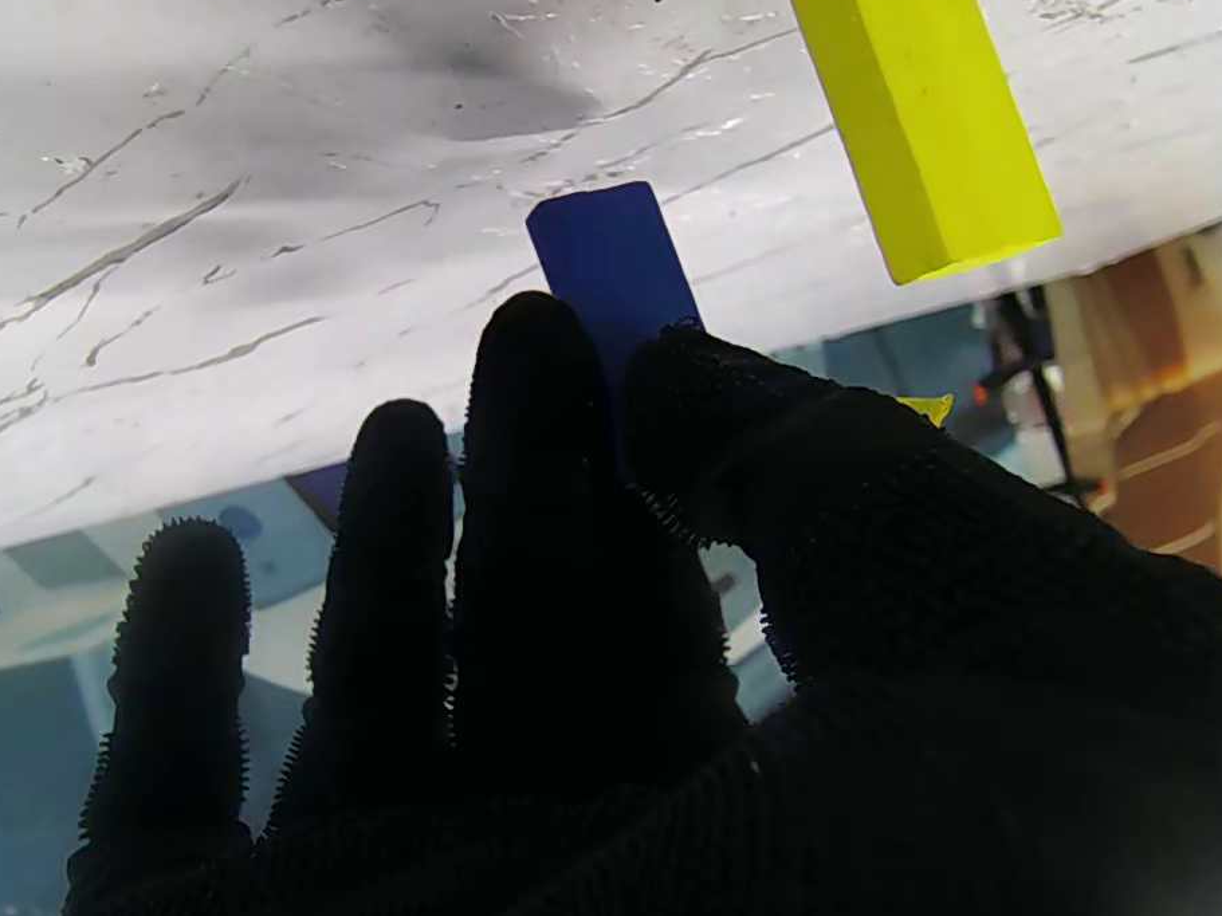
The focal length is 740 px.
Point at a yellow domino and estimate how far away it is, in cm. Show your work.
Position in the image: (896, 34)
Endpoints: (843, 137), (1004, 78)
Size in pixels = √((1004 - 843)² + (137 - 78)²) = 171 px
Physical size ≈ 1.6 cm
Distance from the camera = focal length · physical size / size in pixels = 740 · 1.6 / 171 = 6.9 cm
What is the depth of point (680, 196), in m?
0.154
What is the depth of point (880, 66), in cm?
6.6
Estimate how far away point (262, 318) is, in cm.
14.7
